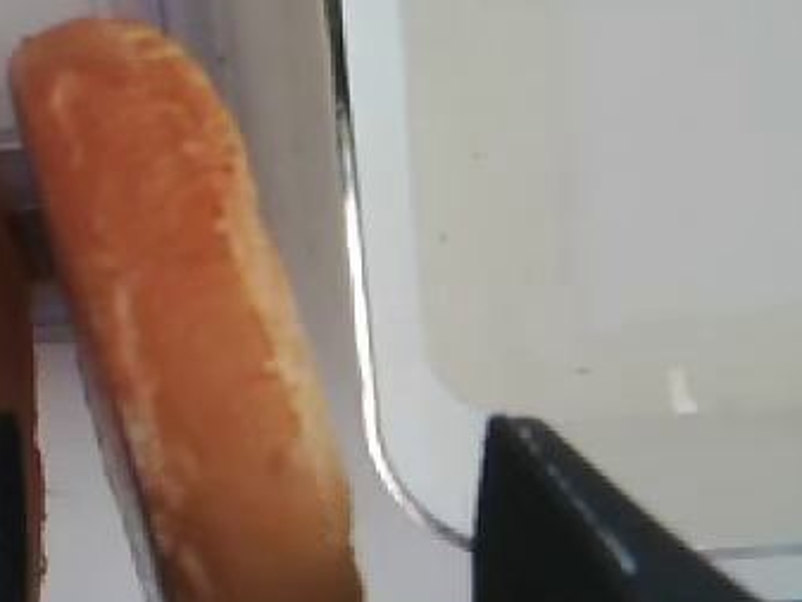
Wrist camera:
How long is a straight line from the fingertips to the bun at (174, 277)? That's about 1.2 in.
